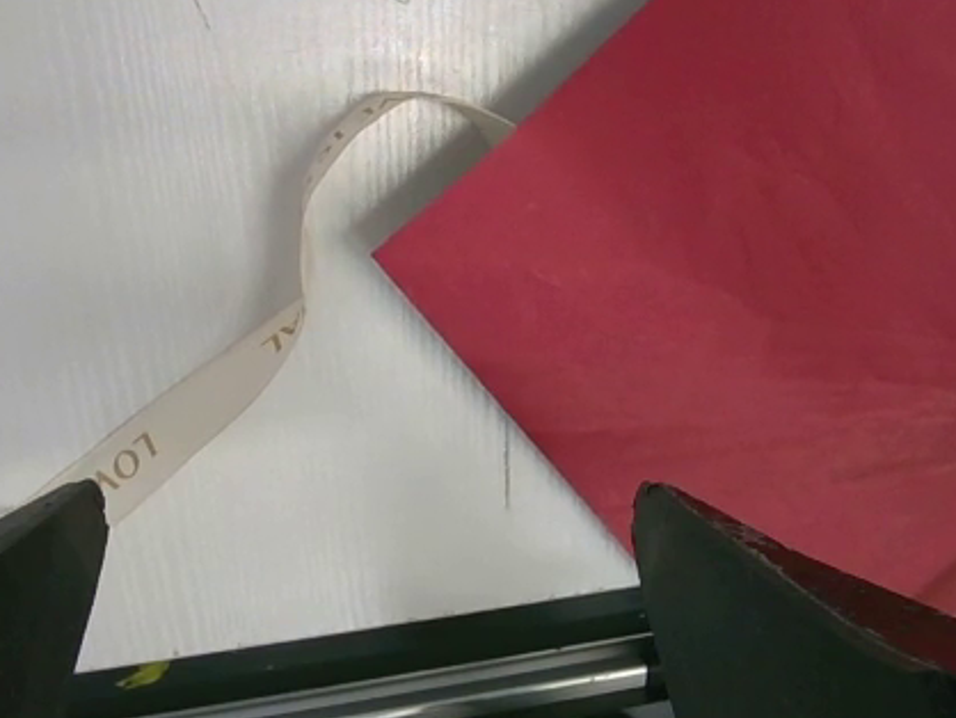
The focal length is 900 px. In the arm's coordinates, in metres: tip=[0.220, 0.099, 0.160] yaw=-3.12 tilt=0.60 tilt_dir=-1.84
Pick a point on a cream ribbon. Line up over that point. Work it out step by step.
Cream ribbon: at (149, 449)
Going straight down, the gripper lands at: (283, 312)
Gap right in the picture ≈ -0.046 m
Gap up in the picture ≈ -0.044 m
Picture right, in the arm's axes = (cos(yaw), sin(yaw)) = (cos(-3.12), sin(-3.12)) = (-1.000, -0.022)
Picture up, in the arm's axes = (-sin(yaw), cos(yaw)) = (0.022, -1.000)
Move = gap right × picture right + gap up × picture up = -0.046 × (-1.000, -0.022) + (-0.044) × (0.022, -1.000) = (0.045, 0.045) m
New position = tip + move = (0.220, 0.099) + (0.045, 0.045) = (0.265, 0.144) m
Distance to move = √(0.045² + 0.045²) = 0.064 m
Lined up before moving (within 0.02 m)? 0.064 ≥ 0.02, so no
